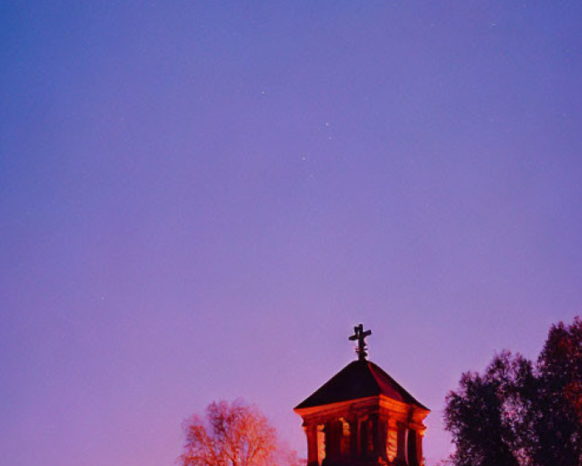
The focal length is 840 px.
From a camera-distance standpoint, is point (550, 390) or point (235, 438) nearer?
point (550, 390)

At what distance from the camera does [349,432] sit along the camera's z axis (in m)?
35.8

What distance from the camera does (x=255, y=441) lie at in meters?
44.0

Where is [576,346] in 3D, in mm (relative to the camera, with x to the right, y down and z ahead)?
(12464, 4970, 35955)

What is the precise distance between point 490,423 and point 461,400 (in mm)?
1984

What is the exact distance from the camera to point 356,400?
115 ft

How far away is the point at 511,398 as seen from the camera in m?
37.4

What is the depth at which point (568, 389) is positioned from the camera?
113ft

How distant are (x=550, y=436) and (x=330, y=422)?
9.38 metres

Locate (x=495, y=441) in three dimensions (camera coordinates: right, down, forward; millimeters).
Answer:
(9063, 9257, 36529)

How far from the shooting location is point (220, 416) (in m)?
44.5

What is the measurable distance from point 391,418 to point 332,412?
2.54 m

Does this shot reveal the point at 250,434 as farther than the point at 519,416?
Yes

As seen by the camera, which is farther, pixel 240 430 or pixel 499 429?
pixel 240 430

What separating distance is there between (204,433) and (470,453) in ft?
47.3

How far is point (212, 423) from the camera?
44370 millimetres

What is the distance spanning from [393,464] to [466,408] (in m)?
6.02

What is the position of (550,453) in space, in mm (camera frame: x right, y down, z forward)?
(10914, 9278, 34591)

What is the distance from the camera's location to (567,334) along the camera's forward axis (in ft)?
120

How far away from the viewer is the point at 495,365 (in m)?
38.5

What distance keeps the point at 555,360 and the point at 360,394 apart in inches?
348
